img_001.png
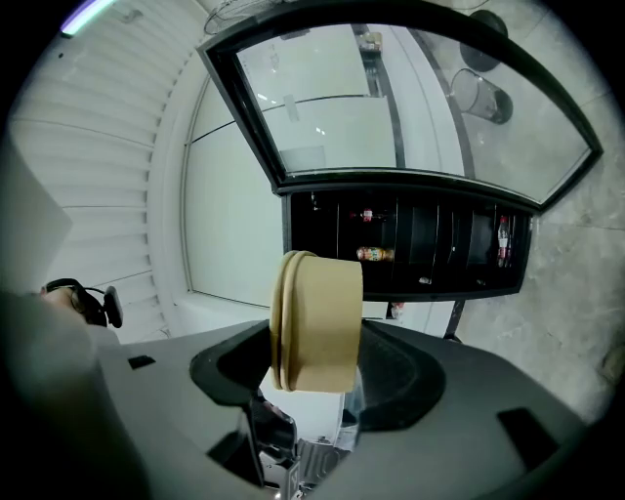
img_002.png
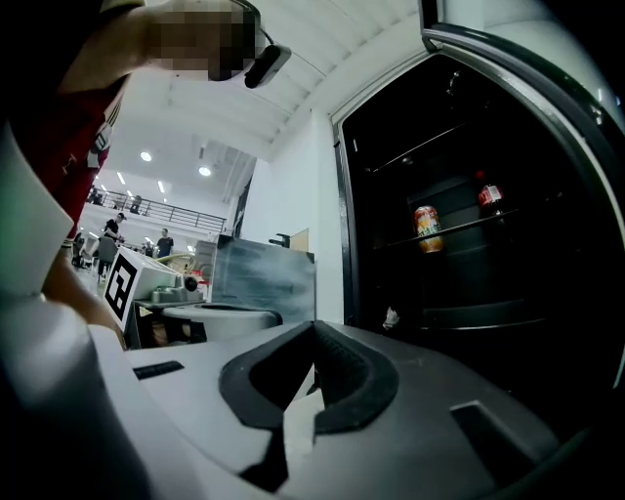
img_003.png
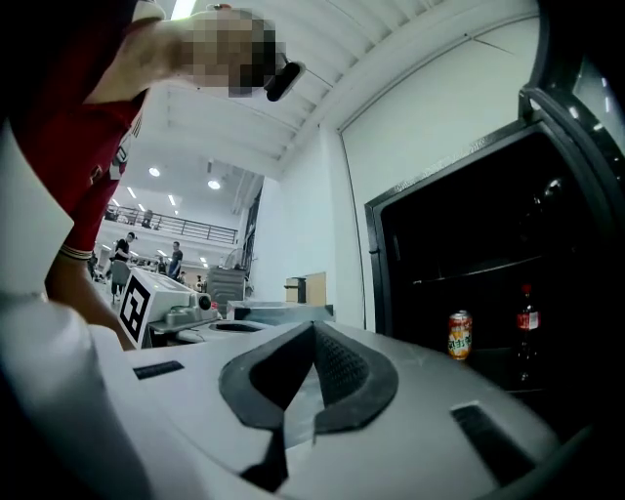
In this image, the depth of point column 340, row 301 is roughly 0.845 m.
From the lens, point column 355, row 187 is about 1.164 m away.
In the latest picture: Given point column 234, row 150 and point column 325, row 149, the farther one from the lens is point column 234, row 150.
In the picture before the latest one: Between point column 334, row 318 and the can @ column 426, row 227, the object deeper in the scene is point column 334, row 318.
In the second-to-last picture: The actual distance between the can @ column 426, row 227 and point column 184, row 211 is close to 8.114 m.
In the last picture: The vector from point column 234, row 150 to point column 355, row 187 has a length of 1.981 m.
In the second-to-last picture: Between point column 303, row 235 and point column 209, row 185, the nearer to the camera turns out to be point column 303, row 235.
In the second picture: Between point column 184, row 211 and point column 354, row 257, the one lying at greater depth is point column 184, row 211.
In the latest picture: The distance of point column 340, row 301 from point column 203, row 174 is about 6.415 m.
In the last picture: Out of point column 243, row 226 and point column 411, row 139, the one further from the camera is point column 243, row 226.
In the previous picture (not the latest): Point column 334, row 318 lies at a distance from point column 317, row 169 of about 1.088 m.
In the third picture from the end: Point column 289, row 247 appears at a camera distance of 0.486 m.
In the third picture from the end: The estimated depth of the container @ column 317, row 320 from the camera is 0.079 m.
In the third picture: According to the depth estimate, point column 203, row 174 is 4.395 m from the camera.
